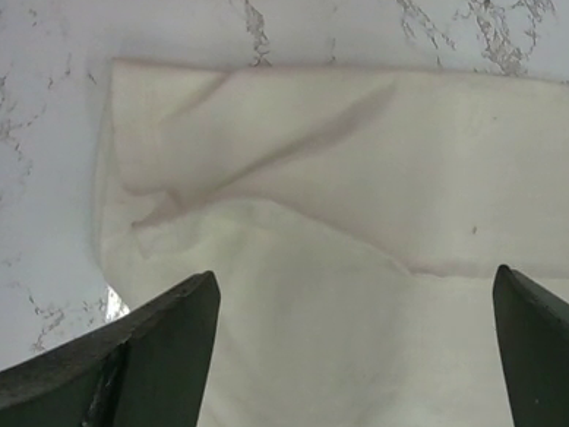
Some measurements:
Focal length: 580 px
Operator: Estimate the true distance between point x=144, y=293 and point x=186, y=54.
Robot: 138 mm
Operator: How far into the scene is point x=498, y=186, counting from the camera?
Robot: 360 mm
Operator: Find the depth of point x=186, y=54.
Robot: 340 mm
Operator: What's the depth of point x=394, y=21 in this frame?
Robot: 358 mm
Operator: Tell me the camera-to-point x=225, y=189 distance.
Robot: 337 mm
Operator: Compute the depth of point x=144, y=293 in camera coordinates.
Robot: 328 mm
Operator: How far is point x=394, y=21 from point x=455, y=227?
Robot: 137 mm
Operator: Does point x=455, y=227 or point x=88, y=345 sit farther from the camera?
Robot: point x=455, y=227
